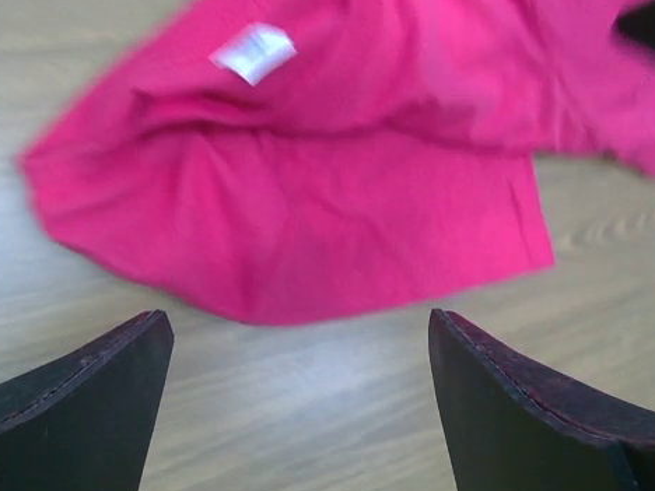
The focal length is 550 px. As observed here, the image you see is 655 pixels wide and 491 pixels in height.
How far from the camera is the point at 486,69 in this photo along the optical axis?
1.055 ft

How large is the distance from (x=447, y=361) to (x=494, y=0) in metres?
0.266

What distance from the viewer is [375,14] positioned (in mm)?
293

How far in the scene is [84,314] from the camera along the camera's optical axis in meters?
0.235

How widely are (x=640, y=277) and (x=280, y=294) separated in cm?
25.7

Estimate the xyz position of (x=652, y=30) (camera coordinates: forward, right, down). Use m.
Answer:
(0.210, 0.123, -0.082)

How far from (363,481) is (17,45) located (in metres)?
0.263

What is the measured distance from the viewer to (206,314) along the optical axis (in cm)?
25.6

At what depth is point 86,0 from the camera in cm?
23.8

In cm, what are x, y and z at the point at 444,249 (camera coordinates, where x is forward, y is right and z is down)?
(30.8, 6.5, 0.3)

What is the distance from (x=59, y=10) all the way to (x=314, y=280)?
6.54 inches

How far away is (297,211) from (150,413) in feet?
0.512

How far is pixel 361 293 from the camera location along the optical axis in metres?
0.288

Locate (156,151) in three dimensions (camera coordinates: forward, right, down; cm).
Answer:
(24.8, -7.8, -4.2)

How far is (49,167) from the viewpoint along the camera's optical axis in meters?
0.229

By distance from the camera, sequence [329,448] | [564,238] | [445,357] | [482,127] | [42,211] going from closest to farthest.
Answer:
[445,357] → [42,211] → [329,448] → [482,127] → [564,238]

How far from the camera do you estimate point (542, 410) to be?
80 millimetres

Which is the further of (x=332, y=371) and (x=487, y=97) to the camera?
(x=487, y=97)

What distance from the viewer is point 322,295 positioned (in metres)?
0.279

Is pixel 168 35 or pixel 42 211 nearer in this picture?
pixel 42 211

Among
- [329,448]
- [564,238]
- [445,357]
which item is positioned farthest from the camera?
[564,238]

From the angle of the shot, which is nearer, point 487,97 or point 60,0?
point 60,0

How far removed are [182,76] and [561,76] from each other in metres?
0.235
